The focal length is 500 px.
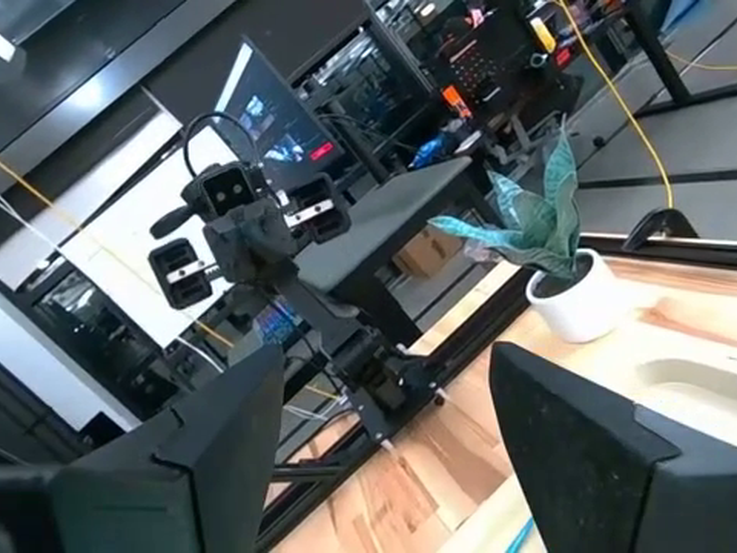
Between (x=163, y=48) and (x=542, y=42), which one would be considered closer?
(x=542, y=42)

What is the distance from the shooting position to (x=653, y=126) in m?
3.314

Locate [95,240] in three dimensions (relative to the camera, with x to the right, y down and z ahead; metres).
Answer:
(-1.871, -0.247, 3.312)

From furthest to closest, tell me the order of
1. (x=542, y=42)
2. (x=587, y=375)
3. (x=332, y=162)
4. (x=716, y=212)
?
1. (x=542, y=42)
2. (x=716, y=212)
3. (x=332, y=162)
4. (x=587, y=375)

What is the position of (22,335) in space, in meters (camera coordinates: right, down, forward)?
(-2.437, 0.416, 3.360)

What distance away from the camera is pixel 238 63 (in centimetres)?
115.3

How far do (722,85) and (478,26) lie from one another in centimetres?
167.3

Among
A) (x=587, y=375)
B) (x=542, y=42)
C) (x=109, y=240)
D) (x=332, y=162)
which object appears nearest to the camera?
(x=587, y=375)

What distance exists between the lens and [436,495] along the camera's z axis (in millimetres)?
592

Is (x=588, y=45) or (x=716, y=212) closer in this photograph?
(x=716, y=212)

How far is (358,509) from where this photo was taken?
2.195ft

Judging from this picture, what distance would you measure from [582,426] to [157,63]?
12.959 feet

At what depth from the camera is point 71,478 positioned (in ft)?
0.115

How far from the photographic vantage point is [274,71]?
3.524 ft

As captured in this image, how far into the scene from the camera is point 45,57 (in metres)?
3.261

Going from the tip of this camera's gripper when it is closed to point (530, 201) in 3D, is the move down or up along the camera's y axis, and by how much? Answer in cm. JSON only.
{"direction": "up", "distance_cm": 10.2}

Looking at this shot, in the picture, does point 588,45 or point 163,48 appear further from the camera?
point 163,48

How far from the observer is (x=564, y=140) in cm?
59.6

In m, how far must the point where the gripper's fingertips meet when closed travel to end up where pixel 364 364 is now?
0.623

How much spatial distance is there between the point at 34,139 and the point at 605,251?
380.1cm

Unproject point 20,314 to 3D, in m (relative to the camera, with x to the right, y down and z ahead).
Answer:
(-2.496, 0.270, 3.426)

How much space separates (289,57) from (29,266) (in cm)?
239.3

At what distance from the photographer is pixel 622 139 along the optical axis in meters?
3.485

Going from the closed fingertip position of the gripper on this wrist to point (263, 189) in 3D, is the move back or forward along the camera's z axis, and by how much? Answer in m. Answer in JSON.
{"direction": "forward", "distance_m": 0.392}

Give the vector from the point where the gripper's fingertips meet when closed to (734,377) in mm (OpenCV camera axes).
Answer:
(306, 67, 325)

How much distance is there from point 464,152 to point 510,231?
2.070m

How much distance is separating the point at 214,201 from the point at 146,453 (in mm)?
441
